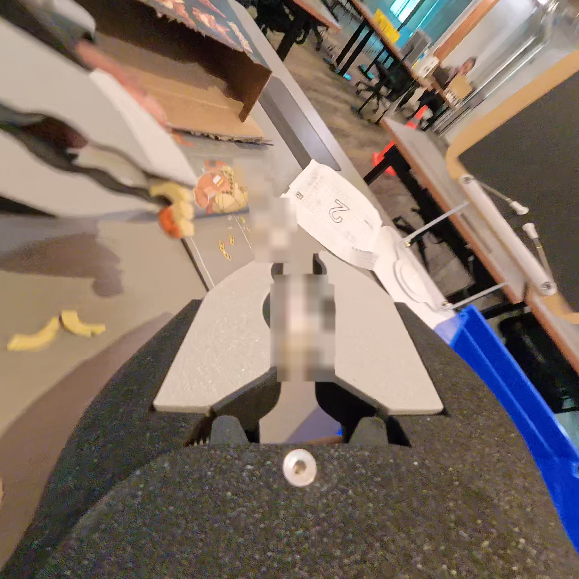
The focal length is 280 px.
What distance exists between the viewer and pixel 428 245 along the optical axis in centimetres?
294.4

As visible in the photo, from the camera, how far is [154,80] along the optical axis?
34.7cm

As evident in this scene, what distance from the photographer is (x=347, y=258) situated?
0.400 m

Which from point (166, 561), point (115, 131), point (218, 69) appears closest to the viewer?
point (166, 561)

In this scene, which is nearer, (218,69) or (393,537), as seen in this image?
(393,537)

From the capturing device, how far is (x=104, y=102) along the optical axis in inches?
4.49

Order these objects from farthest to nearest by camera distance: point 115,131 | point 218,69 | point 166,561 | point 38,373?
1. point 218,69
2. point 38,373
3. point 115,131
4. point 166,561

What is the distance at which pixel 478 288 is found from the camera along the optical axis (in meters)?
1.578

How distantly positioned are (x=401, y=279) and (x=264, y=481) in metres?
0.466

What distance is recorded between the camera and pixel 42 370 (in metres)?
0.178

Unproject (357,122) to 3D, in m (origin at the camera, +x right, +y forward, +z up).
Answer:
(0.927, 3.560, 2.242)

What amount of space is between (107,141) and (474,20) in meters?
6.949

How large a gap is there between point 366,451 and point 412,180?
1844 mm

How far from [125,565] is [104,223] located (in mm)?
251

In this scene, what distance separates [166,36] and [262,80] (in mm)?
163

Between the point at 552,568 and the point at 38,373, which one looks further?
the point at 38,373

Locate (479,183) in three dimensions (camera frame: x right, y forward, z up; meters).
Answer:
(0.301, 0.420, 0.170)

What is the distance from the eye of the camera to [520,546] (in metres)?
0.043

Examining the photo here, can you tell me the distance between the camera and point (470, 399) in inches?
2.58

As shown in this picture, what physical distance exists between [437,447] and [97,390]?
0.666 ft

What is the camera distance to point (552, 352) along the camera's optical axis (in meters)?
1.456

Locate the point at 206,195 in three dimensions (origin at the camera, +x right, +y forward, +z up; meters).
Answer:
(-0.078, 0.267, 0.093)
